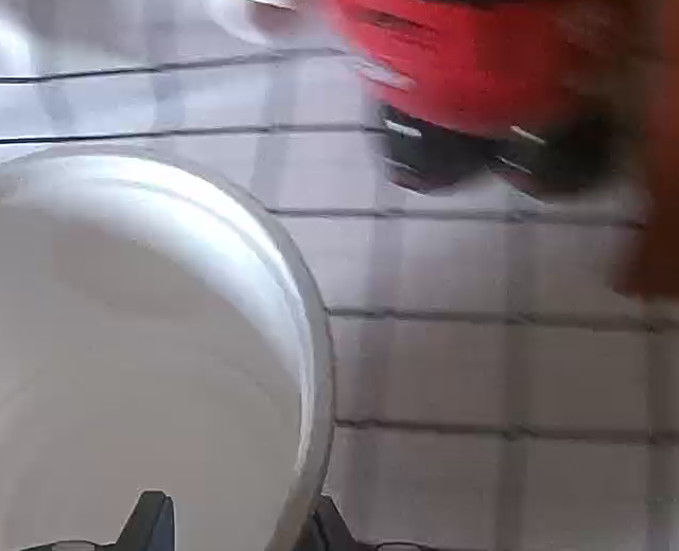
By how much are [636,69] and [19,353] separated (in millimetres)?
183

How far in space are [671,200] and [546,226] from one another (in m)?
0.071

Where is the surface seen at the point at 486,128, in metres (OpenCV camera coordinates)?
(0.044, -0.044, 0.232)

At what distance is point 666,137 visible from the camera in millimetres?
183

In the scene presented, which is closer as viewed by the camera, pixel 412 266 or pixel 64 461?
pixel 64 461

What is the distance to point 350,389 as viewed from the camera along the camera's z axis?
0.848ft

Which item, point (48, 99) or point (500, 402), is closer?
point (500, 402)

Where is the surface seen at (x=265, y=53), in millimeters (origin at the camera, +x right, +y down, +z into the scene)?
(-28, -89, 308)

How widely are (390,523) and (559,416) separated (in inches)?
2.47

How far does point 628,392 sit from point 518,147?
89 millimetres

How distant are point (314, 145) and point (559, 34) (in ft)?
0.418

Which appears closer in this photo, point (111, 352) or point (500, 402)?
point (111, 352)

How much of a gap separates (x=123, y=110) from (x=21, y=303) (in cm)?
18.4

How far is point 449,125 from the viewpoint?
235mm

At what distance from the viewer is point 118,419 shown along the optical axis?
0.150 metres

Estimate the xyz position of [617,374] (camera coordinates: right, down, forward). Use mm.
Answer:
(91, 31, 245)

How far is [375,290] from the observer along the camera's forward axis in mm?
272

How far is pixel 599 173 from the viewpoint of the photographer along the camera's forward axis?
0.273m

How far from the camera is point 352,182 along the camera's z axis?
0.959 ft

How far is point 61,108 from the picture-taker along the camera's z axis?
316 mm

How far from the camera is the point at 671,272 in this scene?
23.4 centimetres

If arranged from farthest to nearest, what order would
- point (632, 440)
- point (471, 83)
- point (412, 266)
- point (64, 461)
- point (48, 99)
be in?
point (48, 99)
point (412, 266)
point (632, 440)
point (471, 83)
point (64, 461)

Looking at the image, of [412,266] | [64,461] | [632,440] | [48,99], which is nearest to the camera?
[64,461]
